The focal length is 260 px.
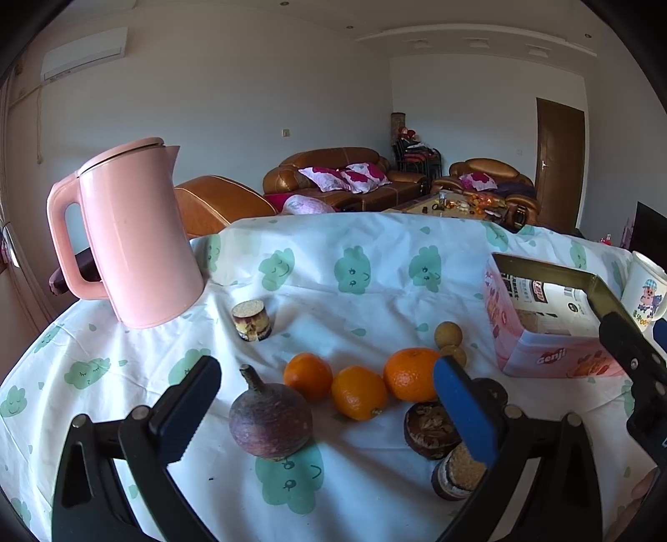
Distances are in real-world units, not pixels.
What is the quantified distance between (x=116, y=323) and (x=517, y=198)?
3636 mm

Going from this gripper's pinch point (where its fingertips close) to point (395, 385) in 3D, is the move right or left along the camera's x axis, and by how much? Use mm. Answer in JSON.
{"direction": "right", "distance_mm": 45}

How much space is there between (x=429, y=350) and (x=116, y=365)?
0.299 metres

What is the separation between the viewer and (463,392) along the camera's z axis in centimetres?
7.4

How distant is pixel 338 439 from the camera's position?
143mm

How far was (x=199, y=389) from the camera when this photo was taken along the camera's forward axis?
0.267 ft

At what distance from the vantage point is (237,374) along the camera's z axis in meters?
0.189

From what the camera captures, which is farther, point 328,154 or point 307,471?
point 328,154

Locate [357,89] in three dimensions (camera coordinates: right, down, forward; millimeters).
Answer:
(481, -2937, 2982)

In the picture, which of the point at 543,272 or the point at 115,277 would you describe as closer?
the point at 115,277

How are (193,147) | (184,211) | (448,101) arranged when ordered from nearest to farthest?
(184,211), (193,147), (448,101)

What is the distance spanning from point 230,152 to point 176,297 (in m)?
2.358

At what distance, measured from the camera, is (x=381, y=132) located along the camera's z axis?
12.045 ft

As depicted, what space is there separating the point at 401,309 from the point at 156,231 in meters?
0.285

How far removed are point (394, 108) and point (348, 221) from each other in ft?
15.656

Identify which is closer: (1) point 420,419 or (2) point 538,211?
(1) point 420,419

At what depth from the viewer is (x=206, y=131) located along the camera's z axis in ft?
6.048

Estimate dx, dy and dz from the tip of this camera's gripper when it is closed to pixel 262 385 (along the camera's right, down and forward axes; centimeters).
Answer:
(-3.6, 2.3, 0.5)

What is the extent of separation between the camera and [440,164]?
3661 mm

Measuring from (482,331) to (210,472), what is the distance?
0.869 ft

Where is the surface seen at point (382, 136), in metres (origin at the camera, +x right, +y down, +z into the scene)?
(0.963, -2.509, 3.712)

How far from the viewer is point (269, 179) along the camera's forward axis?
7.978 feet

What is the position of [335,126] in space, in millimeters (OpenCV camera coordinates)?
(127, -2126, 2948)

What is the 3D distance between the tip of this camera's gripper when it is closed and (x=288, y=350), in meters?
0.099

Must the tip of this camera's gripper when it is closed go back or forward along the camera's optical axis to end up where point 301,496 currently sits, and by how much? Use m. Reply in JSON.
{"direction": "back", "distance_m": 0.020}

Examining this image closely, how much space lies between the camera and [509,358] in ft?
0.541

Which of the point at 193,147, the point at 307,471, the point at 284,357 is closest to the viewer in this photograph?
the point at 307,471
